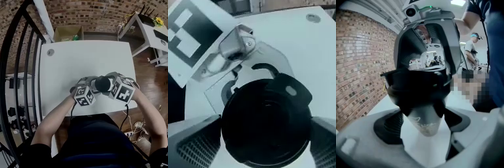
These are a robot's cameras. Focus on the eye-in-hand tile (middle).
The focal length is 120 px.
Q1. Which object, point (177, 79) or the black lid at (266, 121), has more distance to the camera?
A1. Point (177, 79)

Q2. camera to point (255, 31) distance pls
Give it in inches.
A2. 16.1in

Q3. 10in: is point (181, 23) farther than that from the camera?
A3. No

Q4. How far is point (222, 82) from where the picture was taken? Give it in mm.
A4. 155mm

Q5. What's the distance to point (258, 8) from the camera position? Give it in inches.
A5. 149.5in

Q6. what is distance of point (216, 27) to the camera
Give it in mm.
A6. 110mm

